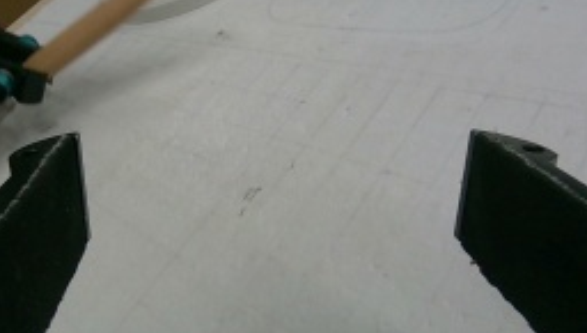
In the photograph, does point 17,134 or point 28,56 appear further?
point 17,134

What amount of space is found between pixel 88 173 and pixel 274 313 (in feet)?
0.496

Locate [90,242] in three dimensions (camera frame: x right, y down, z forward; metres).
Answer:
(-0.097, 0.037, 0.230)

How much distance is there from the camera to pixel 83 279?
21.5cm

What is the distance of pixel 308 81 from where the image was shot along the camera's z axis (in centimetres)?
25.3

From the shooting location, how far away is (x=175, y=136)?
10.30 inches

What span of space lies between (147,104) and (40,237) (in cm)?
23.0

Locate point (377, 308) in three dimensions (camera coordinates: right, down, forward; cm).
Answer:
(2.5, 4.4, 16.4)

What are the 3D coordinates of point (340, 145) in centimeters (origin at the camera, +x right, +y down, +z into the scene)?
(1.9, -0.9, 21.5)

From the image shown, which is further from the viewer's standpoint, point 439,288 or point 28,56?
point 28,56

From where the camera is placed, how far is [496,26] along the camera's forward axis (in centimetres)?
23.1

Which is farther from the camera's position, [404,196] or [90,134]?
[90,134]

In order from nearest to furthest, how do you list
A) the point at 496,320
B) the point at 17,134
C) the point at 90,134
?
the point at 496,320 → the point at 90,134 → the point at 17,134

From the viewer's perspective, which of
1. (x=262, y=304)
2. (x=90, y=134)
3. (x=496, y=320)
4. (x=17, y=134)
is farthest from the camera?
(x=17, y=134)

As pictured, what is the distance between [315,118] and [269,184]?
0.132 ft

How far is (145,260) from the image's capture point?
0.210 metres

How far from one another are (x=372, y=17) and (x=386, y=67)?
1.79 inches

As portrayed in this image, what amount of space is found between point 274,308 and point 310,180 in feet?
0.184

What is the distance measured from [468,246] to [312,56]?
173 millimetres

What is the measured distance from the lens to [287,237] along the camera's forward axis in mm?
193

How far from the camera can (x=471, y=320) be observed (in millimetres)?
153

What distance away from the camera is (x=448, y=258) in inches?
6.58

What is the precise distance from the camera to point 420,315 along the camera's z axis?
158 mm
